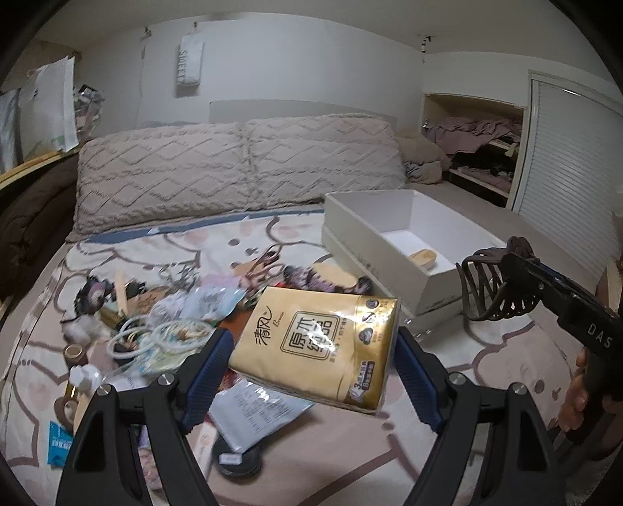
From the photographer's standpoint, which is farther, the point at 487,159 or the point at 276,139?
the point at 487,159

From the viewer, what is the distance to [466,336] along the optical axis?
0.31 meters

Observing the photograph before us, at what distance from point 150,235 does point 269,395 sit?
514 mm

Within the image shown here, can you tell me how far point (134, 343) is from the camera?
0.777ft

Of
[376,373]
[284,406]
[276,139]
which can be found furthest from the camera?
[276,139]

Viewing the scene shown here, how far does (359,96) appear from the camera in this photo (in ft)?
3.77

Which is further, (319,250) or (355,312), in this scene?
(319,250)

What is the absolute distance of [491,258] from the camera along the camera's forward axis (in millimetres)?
142

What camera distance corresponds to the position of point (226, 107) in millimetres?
971

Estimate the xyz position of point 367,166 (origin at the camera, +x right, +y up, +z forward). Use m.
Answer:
(0.234, 0.403, 0.879)

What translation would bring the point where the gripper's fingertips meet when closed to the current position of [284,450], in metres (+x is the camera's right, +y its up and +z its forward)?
(-0.024, -0.144, 0.053)

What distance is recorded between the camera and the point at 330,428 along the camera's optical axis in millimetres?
206

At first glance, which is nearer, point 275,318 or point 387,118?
point 275,318

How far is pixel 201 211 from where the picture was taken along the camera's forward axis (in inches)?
26.27

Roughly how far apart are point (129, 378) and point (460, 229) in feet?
2.07

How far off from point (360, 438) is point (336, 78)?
1518mm

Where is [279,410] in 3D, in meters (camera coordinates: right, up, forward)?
(-0.028, -0.137, 0.200)

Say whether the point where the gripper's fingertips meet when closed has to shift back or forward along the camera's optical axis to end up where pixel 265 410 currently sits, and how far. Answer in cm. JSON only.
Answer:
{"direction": "forward", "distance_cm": 6.8}

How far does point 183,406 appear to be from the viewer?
0.206 ft

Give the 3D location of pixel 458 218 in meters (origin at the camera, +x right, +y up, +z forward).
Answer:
(0.327, 0.107, 0.442)

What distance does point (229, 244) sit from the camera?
1.645 feet

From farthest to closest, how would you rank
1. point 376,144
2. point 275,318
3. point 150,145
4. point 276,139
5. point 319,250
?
1. point 376,144
2. point 276,139
3. point 150,145
4. point 319,250
5. point 275,318

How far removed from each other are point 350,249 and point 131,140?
31.30 inches

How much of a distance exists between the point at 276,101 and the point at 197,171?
705 millimetres

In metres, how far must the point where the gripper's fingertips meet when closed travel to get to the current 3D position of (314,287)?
0.24

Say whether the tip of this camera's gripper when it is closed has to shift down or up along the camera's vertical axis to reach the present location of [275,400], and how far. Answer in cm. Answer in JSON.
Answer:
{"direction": "down", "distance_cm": 9.5}

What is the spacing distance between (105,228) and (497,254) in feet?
2.83
